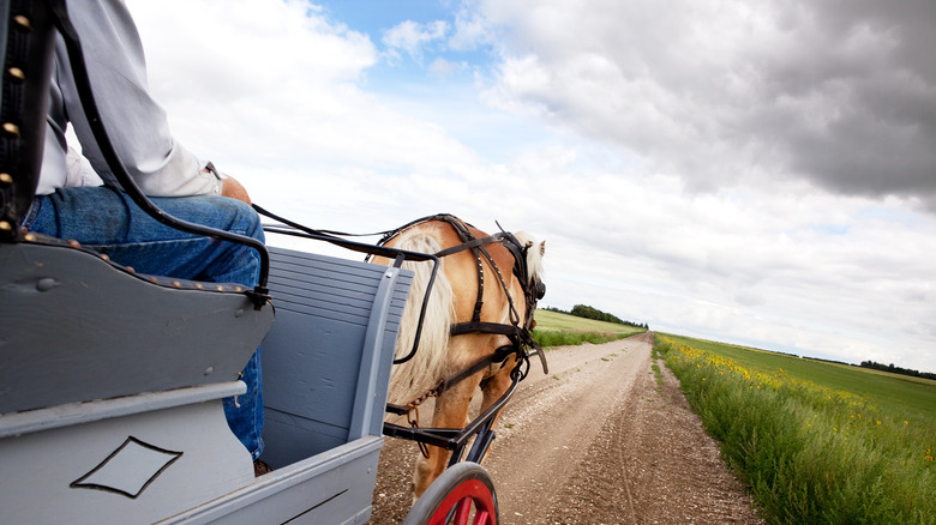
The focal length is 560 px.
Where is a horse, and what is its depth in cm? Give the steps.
Pixel: (461, 306)
Opposite edges: (418, 495), (480, 231)
Apparent size = √((480 − 418)² + (495 − 231)²) = 271 px
Actual size ≈ 129.3 cm
Distance = focal length × actual size ÷ apparent size = 560 × 129.3 ÷ 271 = 267.2 cm
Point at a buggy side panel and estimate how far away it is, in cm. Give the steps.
Pixel: (328, 351)
Opposite edges: (306, 454), (347, 260)
Apparent size = √((347 − 306)² + (454 − 260)²) = 198 px
Actual size ≈ 63.8 cm
Distance = focal length × actual size ÷ apparent size = 560 × 63.8 ÷ 198 = 180.4 cm
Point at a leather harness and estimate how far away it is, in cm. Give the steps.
Pixel: (477, 323)
Opposite edges: (451, 215), (523, 375)
Apparent size = √((523 − 451)² + (375 − 215)²) = 175 px
Actual size ≈ 89.1 cm
Distance = focal length × actual size ÷ apparent size = 560 × 89.1 ÷ 175 = 285.1 cm
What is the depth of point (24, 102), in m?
0.885
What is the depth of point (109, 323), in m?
1.057
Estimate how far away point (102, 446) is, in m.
1.079
